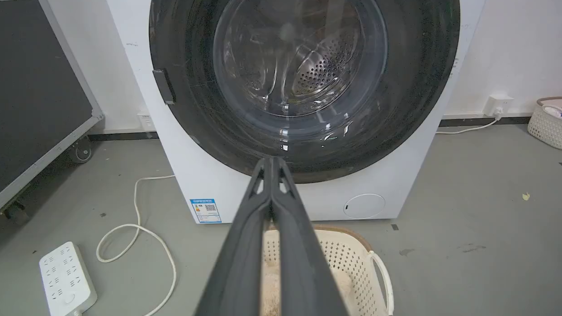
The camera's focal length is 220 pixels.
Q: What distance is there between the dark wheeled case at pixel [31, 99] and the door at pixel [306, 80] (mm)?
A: Measured point to point, the dark wheeled case at pixel [31, 99] and the door at pixel [306, 80] are 983 mm apart.
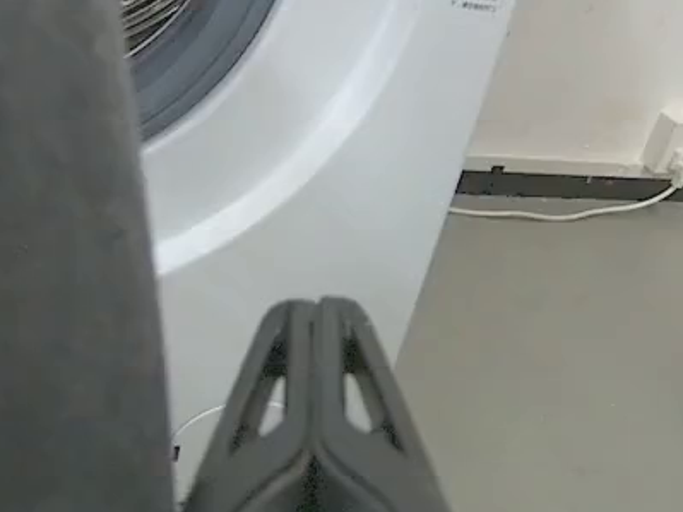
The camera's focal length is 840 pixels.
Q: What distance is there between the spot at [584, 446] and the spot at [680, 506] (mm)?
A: Measured point to point, the spot at [584, 446] and the spot at [680, 506] are 107 mm apart.
